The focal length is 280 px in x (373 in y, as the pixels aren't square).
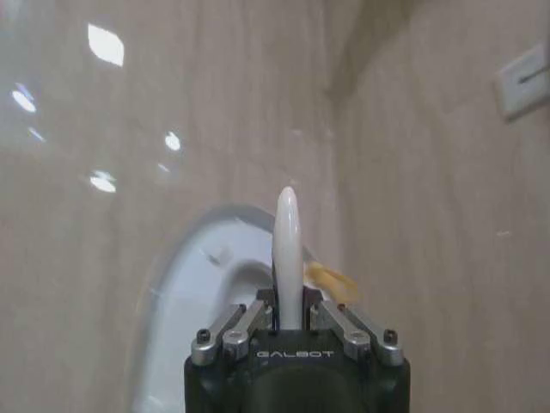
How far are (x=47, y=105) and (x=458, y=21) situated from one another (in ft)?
3.319

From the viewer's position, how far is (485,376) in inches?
22.20

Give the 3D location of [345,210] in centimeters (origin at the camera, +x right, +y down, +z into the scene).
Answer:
(24.6, -0.2, 98.0)

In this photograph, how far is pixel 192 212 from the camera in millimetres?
750

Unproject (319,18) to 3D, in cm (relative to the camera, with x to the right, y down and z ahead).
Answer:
(19.5, -64.4, 124.1)

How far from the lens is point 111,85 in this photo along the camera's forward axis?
700 millimetres

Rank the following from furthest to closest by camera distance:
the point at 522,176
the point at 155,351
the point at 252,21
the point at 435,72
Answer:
the point at 252,21
the point at 435,72
the point at 522,176
the point at 155,351

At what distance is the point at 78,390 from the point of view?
538 mm

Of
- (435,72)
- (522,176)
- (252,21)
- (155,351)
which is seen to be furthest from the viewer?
(252,21)

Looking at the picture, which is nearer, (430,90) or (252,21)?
(430,90)

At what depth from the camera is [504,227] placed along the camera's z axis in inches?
22.45

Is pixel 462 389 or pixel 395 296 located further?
pixel 395 296

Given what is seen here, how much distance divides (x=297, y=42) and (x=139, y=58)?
2.024 ft

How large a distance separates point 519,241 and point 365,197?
41.8cm

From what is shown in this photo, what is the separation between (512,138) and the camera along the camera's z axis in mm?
583

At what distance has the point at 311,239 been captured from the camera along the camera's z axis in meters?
0.943

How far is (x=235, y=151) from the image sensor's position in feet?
2.823

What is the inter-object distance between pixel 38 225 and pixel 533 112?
1015mm

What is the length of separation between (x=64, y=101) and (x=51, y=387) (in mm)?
455

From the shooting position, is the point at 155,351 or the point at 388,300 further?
the point at 388,300

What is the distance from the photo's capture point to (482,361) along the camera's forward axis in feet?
1.879

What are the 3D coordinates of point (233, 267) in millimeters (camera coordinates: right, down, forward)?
(-75, 74, 492)

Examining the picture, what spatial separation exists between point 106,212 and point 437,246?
78.7 cm
